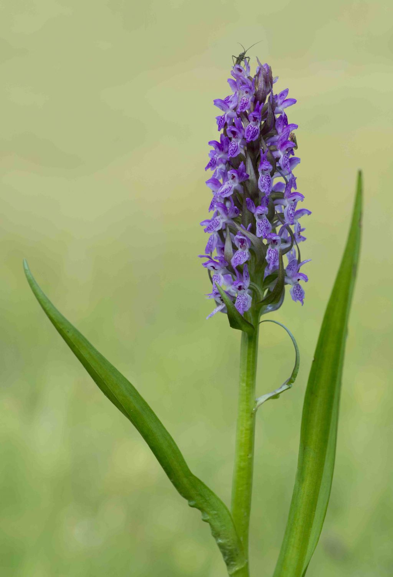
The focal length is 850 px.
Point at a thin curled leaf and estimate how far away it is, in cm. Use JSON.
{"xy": [293, 374], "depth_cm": 25.8}
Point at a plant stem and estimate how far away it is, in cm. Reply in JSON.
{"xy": [245, 437], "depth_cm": 25.7}
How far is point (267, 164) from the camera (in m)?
0.242
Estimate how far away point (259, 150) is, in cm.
24.9
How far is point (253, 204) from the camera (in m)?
0.249
